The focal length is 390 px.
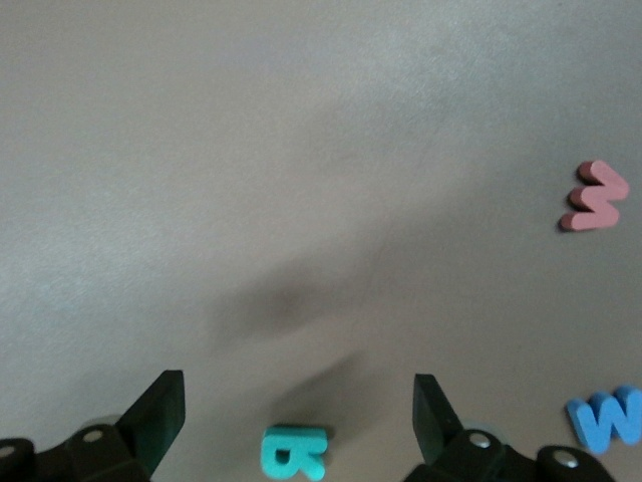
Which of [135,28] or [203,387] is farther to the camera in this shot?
[203,387]

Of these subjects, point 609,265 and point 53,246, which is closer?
point 53,246

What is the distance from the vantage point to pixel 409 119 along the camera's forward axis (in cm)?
18.9

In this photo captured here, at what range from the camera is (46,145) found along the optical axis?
17.8 cm

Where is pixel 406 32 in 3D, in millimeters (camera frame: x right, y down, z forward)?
(39, -101, 183)

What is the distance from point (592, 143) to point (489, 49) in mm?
72

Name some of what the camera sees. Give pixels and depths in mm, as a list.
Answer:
- teal letter [295, 452]: 201 mm

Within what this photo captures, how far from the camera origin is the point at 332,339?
0.20 meters

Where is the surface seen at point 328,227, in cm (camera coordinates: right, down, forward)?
(0.2, -0.9, 19.3)

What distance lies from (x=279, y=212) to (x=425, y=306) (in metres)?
0.09

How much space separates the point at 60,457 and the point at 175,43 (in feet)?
0.54

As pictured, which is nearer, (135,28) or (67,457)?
(67,457)

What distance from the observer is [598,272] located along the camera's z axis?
208 mm

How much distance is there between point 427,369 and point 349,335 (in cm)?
4.7

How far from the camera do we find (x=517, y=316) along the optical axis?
208 mm

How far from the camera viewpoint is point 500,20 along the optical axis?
18.5 cm

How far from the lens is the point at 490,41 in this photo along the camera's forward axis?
18.6 cm

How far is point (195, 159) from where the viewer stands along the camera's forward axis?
184mm
